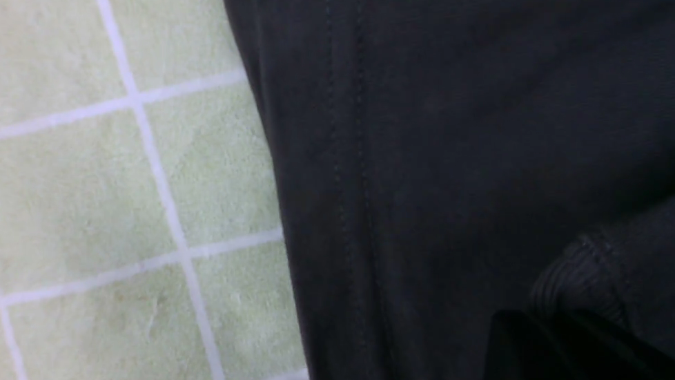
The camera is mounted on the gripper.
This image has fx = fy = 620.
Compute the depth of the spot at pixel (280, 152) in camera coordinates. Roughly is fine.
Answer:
14 centimeters
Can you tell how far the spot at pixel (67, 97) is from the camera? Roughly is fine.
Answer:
14 centimeters
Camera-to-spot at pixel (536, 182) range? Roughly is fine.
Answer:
15 centimeters
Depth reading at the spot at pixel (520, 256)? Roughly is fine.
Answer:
15 centimeters
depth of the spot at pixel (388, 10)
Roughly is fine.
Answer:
14 centimeters
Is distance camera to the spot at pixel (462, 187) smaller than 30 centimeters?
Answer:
Yep
